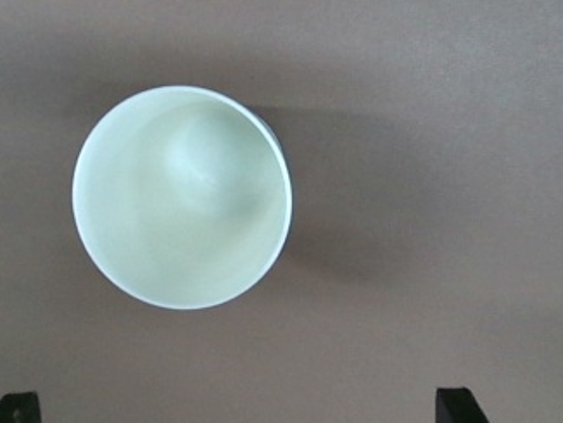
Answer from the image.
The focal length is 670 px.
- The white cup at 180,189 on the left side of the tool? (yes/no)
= Yes
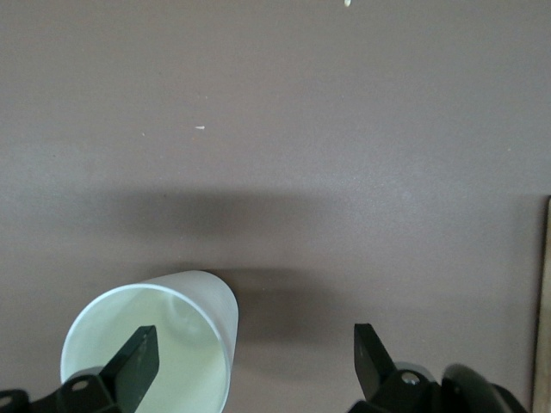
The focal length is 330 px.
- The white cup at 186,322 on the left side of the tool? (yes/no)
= Yes
